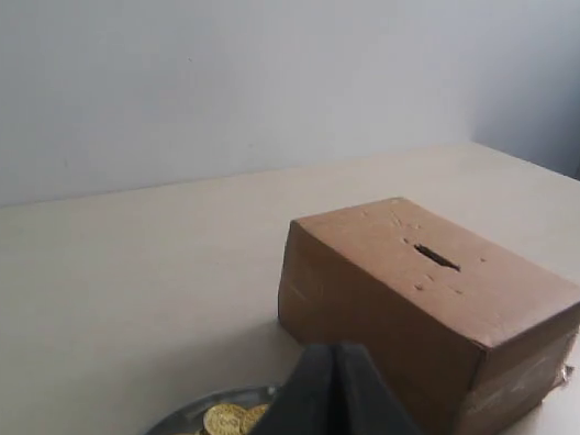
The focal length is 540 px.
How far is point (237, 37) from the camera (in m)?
0.699
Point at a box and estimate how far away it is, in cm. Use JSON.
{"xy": [468, 326], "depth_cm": 32.5}
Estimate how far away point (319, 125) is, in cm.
84.9
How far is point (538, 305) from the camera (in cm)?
35.6
